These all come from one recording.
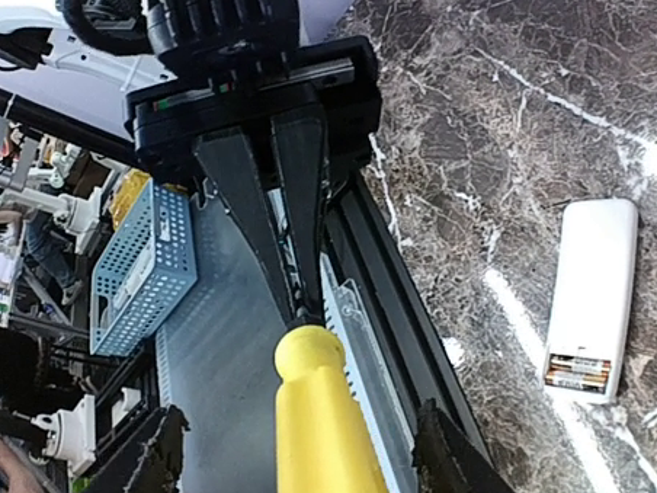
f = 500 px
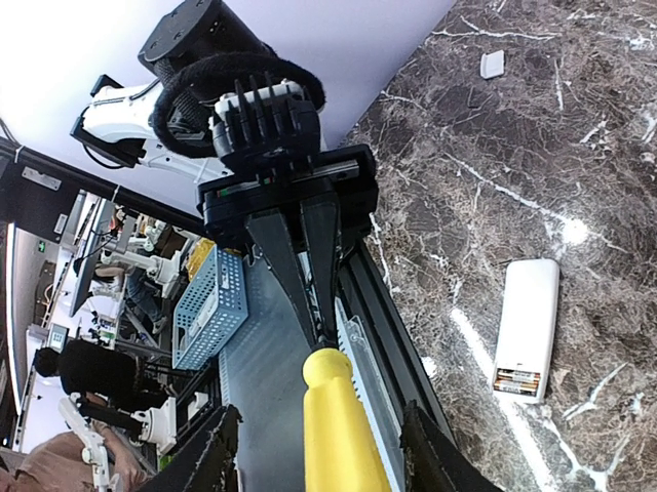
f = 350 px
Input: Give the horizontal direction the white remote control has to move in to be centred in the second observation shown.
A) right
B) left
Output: B)
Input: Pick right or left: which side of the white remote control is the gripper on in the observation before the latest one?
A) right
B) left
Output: B)
